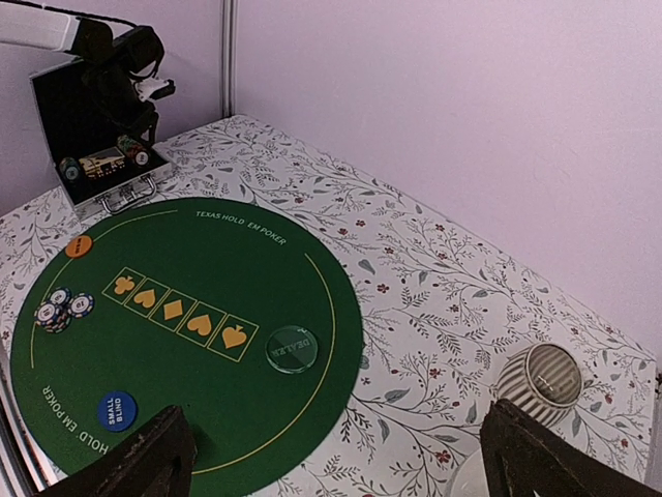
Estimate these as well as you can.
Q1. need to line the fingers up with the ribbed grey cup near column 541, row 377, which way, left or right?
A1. right

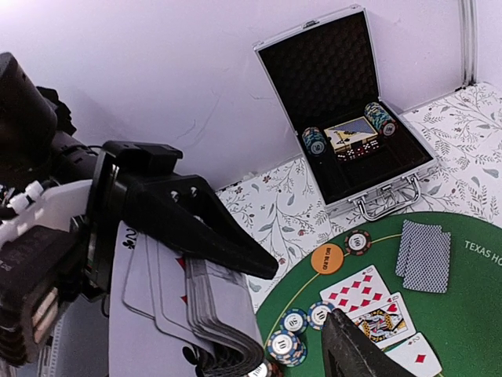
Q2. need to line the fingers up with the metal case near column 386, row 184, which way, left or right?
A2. right

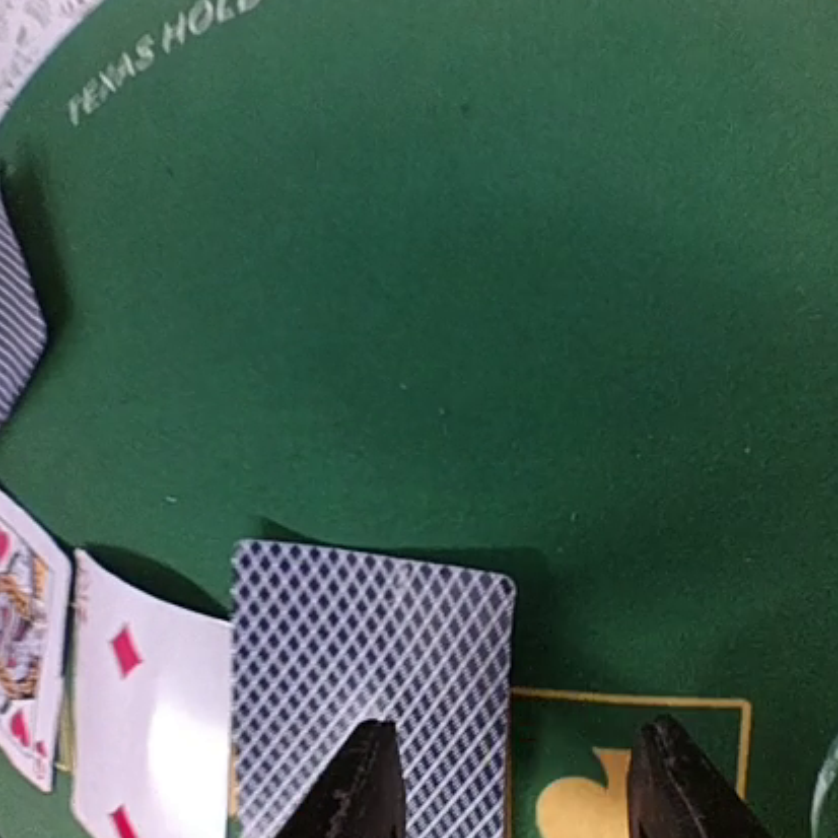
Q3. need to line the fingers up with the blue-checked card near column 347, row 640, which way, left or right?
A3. left

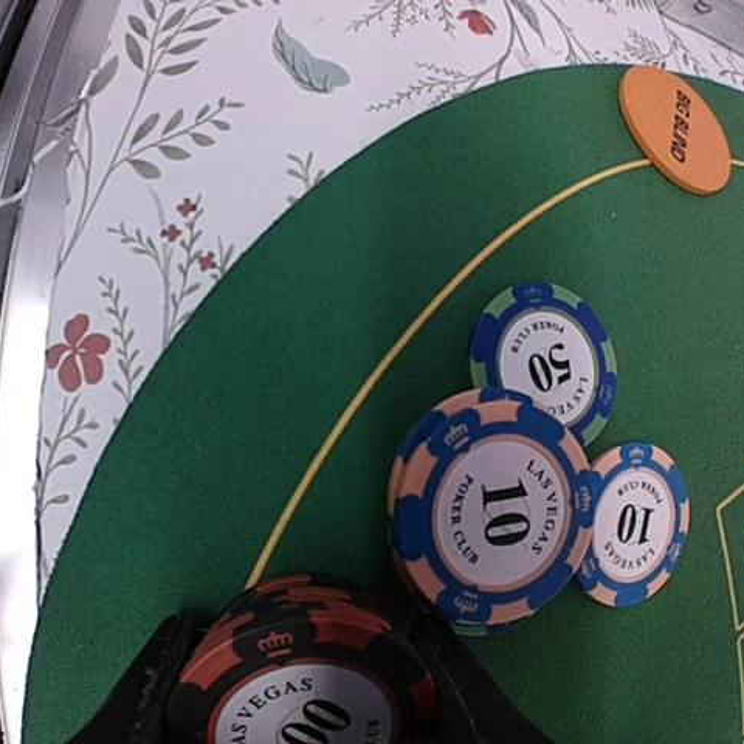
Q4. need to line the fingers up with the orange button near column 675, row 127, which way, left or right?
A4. right

